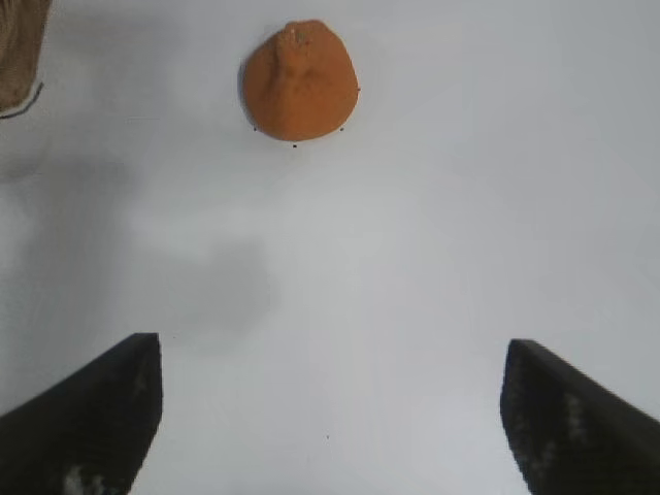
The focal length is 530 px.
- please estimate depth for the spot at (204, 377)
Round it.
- The depth is 34 cm.
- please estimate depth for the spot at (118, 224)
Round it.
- The depth is 38 cm.
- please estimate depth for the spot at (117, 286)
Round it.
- The depth is 36 cm.
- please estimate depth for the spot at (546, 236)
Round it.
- The depth is 37 cm.
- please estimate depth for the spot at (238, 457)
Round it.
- The depth is 33 cm.
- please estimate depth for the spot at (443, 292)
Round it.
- The depth is 36 cm.
